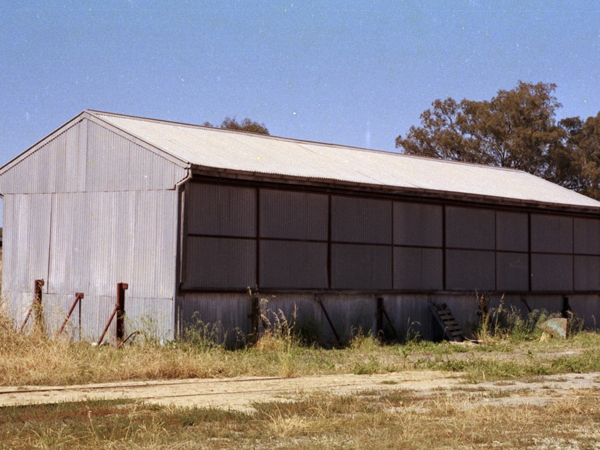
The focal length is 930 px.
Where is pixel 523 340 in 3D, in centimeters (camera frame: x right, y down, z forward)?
(655, 338, 2697)

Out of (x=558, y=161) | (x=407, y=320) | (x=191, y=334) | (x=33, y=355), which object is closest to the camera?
(x=33, y=355)

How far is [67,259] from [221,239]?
15.0ft

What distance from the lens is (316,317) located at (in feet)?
79.0

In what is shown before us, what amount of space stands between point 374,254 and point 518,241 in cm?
657

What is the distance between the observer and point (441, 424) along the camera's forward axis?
1165 centimetres

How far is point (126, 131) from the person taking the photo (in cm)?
2302

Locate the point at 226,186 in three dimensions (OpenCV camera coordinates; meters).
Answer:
(-1.77, -0.92, 22.36)

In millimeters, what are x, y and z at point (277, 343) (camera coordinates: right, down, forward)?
(-529, 2802, 21906)

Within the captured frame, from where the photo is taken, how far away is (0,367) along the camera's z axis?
50.7ft

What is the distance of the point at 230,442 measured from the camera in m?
10.5

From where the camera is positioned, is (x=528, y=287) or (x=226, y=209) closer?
(x=226, y=209)

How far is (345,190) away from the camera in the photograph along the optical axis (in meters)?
24.8

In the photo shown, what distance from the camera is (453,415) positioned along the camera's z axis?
12485mm

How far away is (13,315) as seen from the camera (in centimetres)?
2503

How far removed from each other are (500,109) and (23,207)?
4758cm

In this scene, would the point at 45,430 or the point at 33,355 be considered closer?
the point at 45,430

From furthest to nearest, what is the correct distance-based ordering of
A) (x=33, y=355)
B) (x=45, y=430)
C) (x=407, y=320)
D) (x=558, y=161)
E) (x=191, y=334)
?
(x=558, y=161) > (x=407, y=320) > (x=191, y=334) > (x=33, y=355) > (x=45, y=430)

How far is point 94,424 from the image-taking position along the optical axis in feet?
36.2

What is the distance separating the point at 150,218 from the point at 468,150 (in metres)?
48.3

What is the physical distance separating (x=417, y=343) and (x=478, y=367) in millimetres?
6639

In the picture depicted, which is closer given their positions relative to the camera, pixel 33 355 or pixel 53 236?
pixel 33 355

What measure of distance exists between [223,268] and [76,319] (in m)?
4.19
